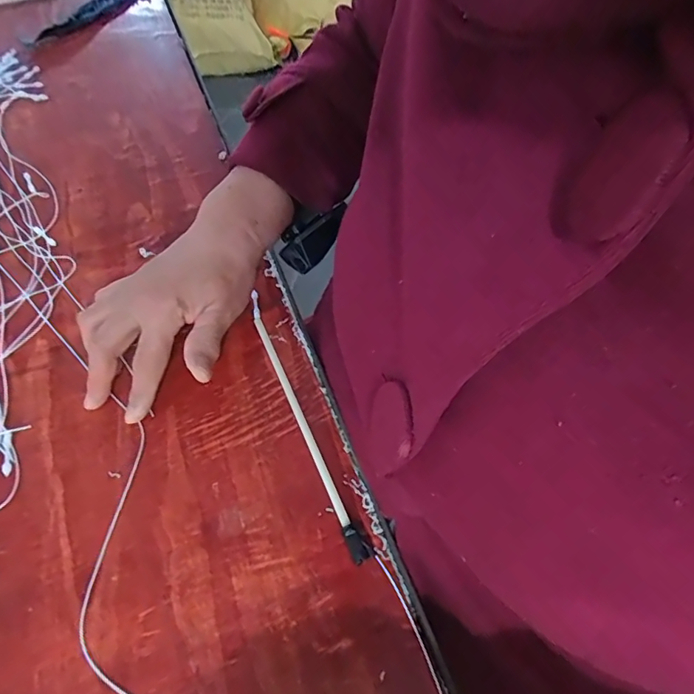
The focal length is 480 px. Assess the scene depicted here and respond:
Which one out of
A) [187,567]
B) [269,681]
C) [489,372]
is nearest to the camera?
[489,372]

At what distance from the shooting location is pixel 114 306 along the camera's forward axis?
339 millimetres

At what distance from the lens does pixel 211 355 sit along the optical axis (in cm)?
32.5

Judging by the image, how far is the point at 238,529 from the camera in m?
0.307

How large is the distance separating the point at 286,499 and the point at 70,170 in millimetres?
395

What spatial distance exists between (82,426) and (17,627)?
123 millimetres

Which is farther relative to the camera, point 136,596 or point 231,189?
point 231,189

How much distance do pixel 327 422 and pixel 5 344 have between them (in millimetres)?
257

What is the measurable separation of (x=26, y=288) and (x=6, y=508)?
0.184 m

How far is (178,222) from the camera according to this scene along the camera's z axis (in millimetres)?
455

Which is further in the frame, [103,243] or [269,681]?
[103,243]

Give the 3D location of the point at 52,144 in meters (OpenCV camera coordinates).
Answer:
(-0.309, -0.213, 0.504)

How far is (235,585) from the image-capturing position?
290 mm

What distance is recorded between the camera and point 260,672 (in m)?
0.266

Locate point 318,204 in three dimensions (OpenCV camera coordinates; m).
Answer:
(-0.023, -0.118, 0.396)

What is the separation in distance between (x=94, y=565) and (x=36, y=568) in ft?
0.112

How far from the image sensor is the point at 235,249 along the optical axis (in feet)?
1.103

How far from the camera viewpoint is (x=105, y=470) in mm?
324

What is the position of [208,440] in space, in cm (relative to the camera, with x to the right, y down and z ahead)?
(-9.8, 6.6, 34.0)

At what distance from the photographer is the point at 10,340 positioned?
378 mm

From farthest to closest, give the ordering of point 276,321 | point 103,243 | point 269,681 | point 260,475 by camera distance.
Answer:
point 103,243
point 276,321
point 260,475
point 269,681

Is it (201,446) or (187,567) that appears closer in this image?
(187,567)
